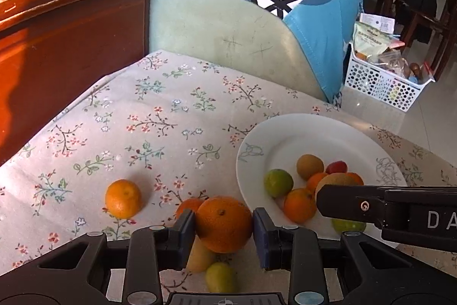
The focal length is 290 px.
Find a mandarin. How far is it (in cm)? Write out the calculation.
Pixel: (123, 198)
Opposite edges: (111, 183), (135, 215)
Size in the image = sqrt((135 - 111)**2 + (215 - 183)**2) = 40 px
Actual size ~ 3.4 cm
Distance from the camera = focal length * actual size / size in the image = 290 * 3.4 / 40 = 24.6 cm
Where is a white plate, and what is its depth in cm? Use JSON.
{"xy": [302, 131], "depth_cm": 34.8}
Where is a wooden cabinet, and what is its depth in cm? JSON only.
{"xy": [35, 54], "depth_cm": 26.2}
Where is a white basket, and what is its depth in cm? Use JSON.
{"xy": [383, 81], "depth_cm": 112.7}
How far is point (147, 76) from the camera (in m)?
0.412
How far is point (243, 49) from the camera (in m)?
0.423
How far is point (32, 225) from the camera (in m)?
0.214
